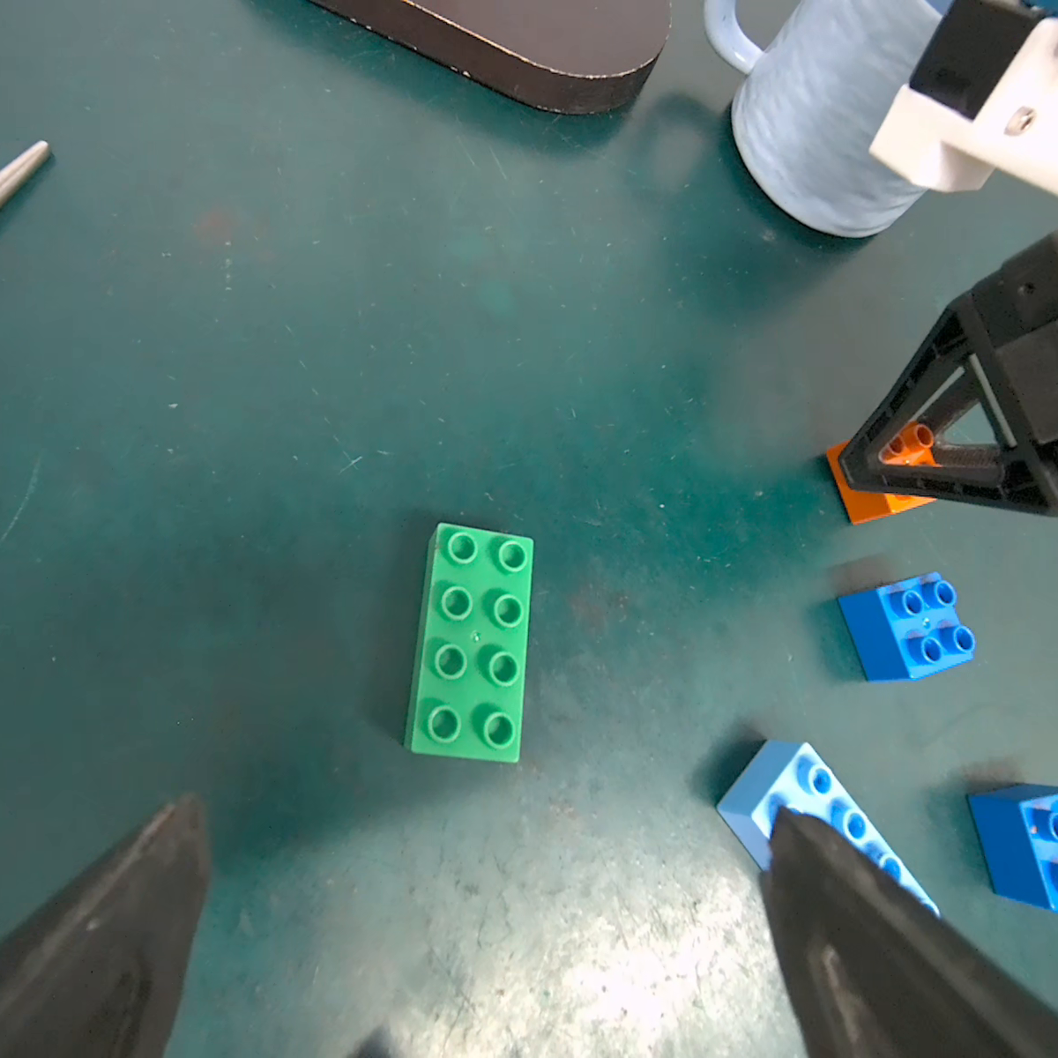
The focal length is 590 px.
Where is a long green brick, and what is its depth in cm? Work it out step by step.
Position in the image: (474, 642)
Edge pixels: (418, 636), (526, 649)
Span in pixels = √((526 - 418)² + (649 - 636)²) = 109 px
Actual span ≈ 3.3 cm
Distance from the camera = focal length × actual span / span in pixels = 590 × 3.3 / 109 = 17.9 cm
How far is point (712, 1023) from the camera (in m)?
0.176
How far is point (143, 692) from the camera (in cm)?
16.8
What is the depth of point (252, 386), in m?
0.201
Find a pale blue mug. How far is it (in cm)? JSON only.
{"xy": [814, 120], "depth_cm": 25.5}
